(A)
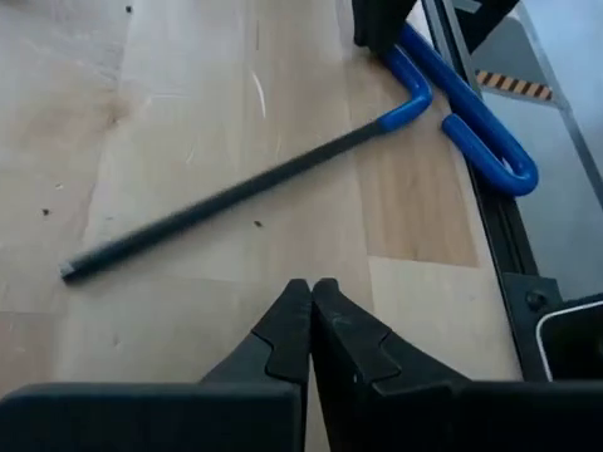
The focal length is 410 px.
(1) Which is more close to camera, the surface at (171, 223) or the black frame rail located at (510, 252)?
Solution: The surface at (171, 223)
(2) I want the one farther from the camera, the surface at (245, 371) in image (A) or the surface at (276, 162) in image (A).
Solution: The surface at (276, 162) in image (A)
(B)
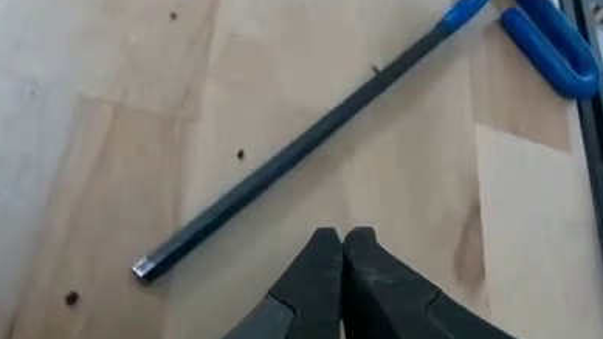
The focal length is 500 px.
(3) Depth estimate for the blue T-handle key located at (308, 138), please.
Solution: Approximately 129 millimeters
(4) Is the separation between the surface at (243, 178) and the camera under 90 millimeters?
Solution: No
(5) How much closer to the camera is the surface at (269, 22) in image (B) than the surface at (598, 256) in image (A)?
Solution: 1208 millimeters
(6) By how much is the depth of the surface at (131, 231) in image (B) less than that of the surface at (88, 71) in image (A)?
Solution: 27 millimeters
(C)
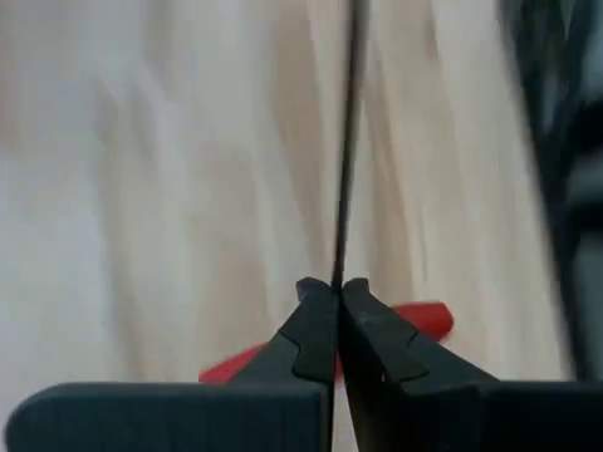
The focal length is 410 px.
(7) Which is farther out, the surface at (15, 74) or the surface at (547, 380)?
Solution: The surface at (547, 380)
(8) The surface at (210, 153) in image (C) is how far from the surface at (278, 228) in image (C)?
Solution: Approximately 57 millimeters
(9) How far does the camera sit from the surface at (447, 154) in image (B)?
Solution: Approximately 151 millimeters
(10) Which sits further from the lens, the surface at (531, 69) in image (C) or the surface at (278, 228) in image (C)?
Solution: The surface at (531, 69) in image (C)
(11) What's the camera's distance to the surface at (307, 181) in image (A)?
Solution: Approximately 142 millimeters
